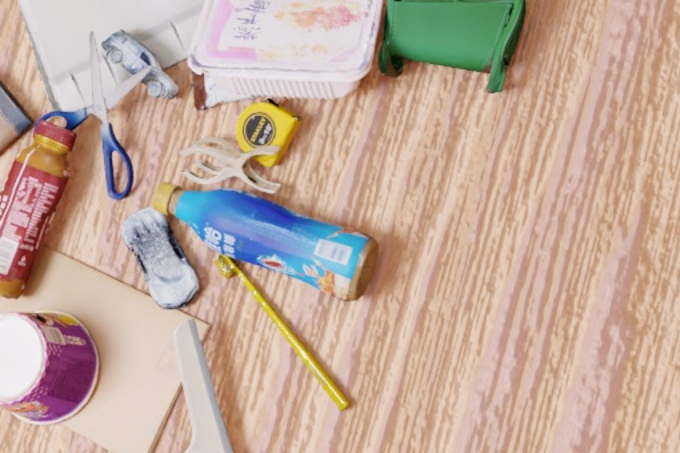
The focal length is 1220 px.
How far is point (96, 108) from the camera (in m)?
1.210
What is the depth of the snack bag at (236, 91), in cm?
120.7
